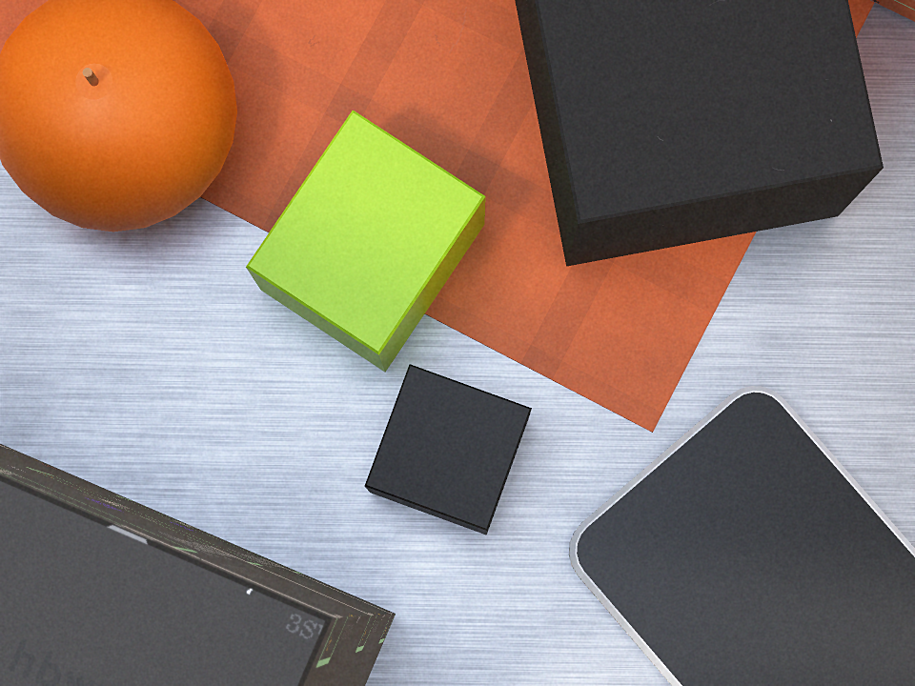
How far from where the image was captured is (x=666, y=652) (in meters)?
0.615

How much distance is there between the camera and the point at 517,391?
632mm

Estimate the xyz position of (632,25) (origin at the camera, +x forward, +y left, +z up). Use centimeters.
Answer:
(56.9, -4.5, 8.2)

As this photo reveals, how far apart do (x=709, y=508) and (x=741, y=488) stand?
0.035 feet

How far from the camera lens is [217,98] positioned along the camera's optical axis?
0.595 metres

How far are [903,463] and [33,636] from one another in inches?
13.76

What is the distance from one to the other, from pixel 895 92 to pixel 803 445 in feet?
0.356

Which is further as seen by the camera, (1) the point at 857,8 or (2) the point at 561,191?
(1) the point at 857,8

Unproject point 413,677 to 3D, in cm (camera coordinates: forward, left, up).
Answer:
(62.3, 1.3, -9.5)

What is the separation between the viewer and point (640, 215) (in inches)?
22.43

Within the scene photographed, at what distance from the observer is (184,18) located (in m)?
0.597

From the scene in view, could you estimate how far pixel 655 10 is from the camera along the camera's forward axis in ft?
1.870

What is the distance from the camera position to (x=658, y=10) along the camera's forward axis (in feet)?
1.869

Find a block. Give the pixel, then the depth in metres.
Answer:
(447, 449), 0.595 metres

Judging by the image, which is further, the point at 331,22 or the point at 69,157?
the point at 331,22

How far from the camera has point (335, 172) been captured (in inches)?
23.35

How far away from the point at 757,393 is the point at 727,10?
4.52 inches
